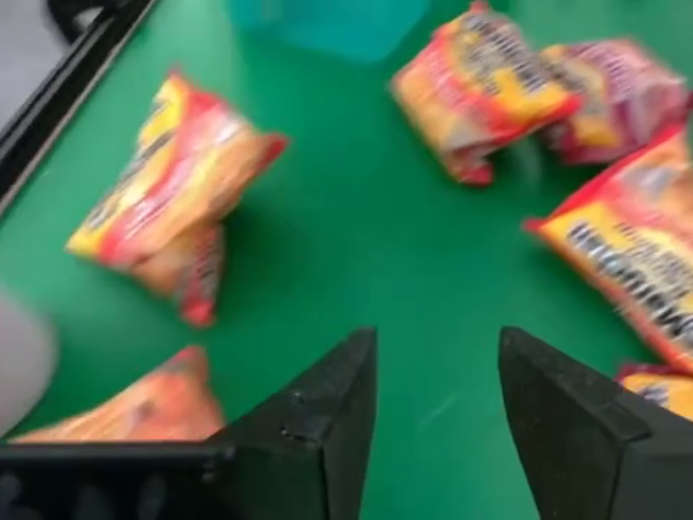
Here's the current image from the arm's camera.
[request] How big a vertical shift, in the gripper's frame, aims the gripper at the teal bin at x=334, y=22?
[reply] 11 centimeters up
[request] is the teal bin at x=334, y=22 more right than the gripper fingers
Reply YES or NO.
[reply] NO
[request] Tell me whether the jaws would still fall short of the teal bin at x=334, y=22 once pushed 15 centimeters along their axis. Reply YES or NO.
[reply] YES
